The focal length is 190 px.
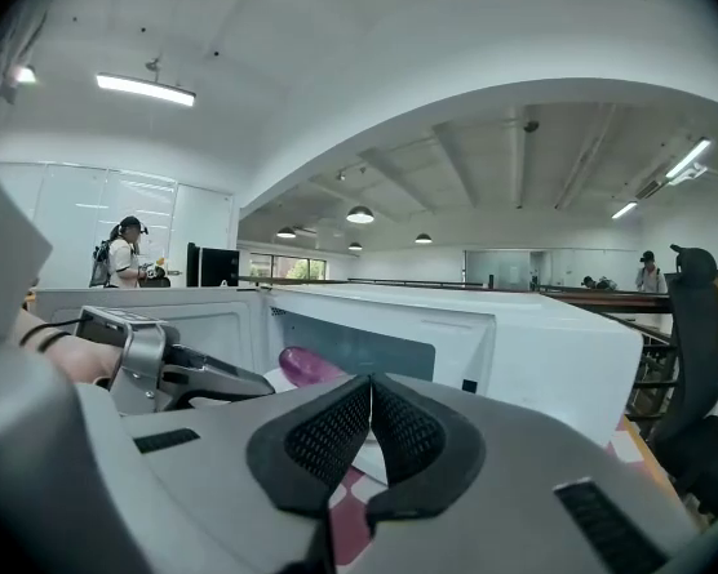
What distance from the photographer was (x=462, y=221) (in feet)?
16.753

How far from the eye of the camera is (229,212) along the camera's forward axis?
2824mm

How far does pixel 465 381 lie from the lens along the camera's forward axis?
0.137 metres

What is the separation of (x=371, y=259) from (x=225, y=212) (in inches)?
168.68

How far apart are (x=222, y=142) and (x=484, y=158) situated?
4.931 meters

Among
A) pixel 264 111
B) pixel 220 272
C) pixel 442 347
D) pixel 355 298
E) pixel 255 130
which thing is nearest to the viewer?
pixel 442 347

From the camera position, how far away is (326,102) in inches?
64.01

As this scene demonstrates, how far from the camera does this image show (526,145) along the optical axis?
7.496ft

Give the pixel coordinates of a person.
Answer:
(123, 261)

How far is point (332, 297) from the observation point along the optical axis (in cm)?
22.5

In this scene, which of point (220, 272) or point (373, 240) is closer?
point (220, 272)

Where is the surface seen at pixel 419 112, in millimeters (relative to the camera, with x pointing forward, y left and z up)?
(991, -385, 1173)

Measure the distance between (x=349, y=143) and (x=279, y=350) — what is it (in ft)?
5.551

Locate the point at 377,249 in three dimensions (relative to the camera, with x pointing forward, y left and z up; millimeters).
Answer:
(6080, -588, 1192)

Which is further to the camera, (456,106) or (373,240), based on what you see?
(373,240)

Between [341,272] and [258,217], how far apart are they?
117.37 inches

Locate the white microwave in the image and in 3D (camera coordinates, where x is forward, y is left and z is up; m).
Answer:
(545, 351), at (0.081, -0.105, -0.039)

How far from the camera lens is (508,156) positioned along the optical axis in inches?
108.10

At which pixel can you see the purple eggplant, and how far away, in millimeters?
[305,365], 233 millimeters

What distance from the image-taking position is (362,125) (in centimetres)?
126.3
